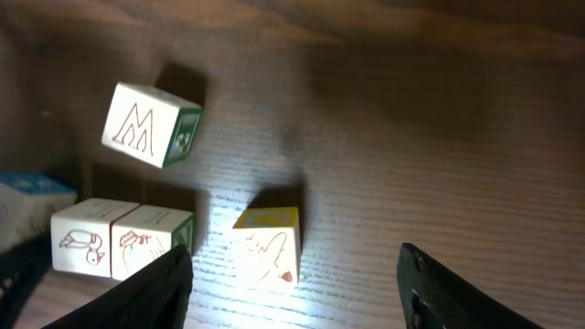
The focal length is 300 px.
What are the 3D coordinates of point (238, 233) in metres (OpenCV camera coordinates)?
(-0.024, 0.032, 0.137)

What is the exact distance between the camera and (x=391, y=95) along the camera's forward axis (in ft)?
0.493

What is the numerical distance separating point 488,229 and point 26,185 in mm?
247

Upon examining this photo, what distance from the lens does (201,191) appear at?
16.6 cm

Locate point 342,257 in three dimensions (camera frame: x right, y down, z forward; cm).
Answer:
(2.9, 5.3, 16.6)

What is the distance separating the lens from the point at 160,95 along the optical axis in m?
0.139

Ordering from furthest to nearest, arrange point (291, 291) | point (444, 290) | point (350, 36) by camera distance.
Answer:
point (291, 291), point (350, 36), point (444, 290)

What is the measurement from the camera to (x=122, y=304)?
62mm

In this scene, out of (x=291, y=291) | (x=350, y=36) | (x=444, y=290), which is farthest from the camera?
(x=291, y=291)

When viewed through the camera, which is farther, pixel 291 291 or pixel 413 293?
pixel 291 291

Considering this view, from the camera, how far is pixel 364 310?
171 mm

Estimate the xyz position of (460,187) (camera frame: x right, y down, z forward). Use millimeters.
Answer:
(90, 13, 155)

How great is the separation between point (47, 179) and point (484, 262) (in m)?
0.250

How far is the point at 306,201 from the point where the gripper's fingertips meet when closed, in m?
0.070

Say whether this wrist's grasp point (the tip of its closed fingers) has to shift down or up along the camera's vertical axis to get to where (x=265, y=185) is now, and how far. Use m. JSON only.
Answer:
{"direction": "up", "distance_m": 0.022}

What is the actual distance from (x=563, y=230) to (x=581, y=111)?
6.2 cm

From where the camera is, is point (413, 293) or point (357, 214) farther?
point (357, 214)

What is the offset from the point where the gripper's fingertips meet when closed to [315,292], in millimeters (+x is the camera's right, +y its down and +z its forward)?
(15, 40, 76)

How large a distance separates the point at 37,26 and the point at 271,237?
16.7 centimetres

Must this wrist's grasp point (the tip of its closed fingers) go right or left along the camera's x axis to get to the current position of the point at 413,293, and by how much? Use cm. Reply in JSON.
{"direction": "right", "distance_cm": 3.8}

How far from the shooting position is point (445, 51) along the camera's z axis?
0.476 ft

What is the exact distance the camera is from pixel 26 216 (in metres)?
0.148

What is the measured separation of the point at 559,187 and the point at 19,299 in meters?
0.280

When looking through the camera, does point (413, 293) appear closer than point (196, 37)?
Yes

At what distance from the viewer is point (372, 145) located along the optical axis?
0.509 ft

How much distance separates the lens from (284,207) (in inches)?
6.44

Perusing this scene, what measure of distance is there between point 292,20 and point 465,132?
0.343ft
